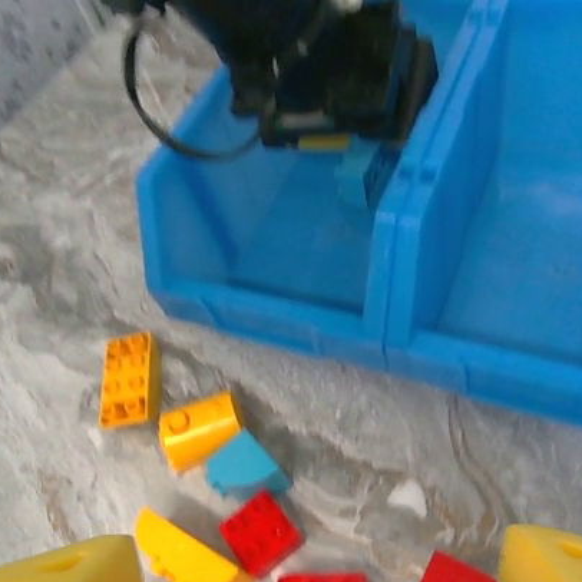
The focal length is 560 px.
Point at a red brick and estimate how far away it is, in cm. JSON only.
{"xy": [258, 532], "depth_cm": 28.7}
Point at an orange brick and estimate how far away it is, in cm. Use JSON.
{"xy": [126, 380], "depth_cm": 35.2}
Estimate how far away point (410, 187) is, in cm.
26.5
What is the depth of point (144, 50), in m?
0.607
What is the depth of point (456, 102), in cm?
29.1
